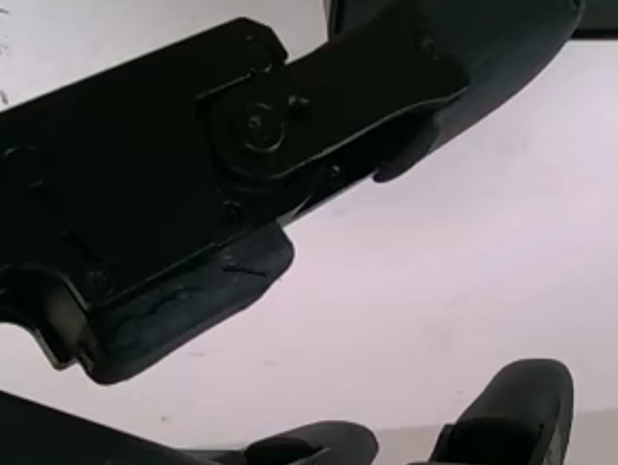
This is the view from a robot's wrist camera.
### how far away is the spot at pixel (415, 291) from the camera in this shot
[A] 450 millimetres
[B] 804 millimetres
A

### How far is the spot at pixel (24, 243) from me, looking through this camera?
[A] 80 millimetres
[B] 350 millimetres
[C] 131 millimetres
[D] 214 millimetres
A

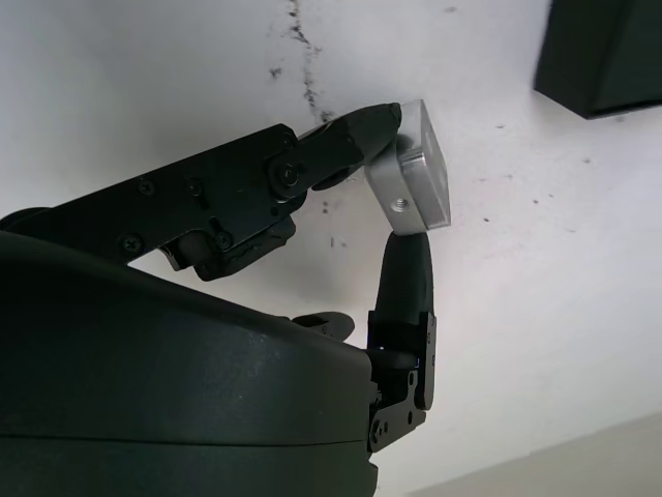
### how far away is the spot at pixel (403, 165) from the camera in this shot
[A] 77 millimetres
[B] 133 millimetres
B

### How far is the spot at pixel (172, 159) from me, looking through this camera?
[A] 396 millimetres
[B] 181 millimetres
B

